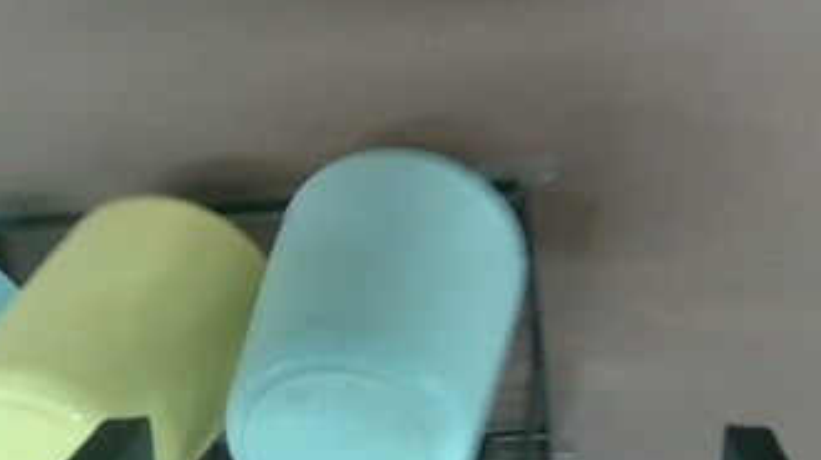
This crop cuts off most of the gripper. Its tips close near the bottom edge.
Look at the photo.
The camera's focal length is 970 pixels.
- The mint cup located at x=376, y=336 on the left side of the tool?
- yes
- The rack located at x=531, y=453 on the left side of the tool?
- no
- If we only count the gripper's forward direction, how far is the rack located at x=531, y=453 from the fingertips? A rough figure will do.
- 21 cm
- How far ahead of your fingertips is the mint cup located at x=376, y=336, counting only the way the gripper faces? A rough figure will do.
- 5 cm
